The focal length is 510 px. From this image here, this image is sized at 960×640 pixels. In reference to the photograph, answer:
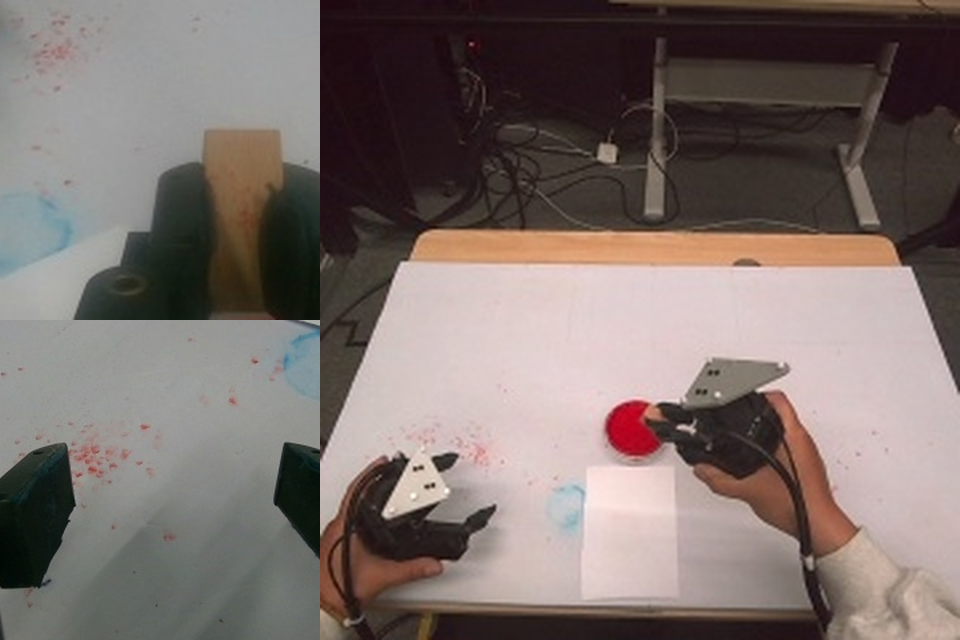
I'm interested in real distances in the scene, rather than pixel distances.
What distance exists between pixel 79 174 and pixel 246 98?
11.0 centimetres

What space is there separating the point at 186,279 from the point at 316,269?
0.02 m

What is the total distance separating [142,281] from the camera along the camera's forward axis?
2.83 inches

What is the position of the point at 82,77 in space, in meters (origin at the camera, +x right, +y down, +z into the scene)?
(-0.045, -0.049, 0.310)

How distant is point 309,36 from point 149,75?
11.6 cm

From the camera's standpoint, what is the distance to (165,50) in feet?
1.08

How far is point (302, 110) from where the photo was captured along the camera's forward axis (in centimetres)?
29.9

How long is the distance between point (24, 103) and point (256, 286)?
0.758 ft

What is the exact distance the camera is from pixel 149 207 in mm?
254

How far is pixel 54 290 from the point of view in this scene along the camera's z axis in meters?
0.23

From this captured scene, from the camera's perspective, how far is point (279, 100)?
303mm

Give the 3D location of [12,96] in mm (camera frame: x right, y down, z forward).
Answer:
(-84, -36, 300)

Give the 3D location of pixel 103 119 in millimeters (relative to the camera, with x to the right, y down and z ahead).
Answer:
(-31, -22, 290)

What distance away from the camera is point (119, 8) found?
0.35 metres

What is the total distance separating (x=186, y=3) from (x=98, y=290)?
1.039 feet

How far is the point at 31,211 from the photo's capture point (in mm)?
252

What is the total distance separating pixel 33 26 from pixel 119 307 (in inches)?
11.84

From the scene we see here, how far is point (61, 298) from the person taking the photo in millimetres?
223
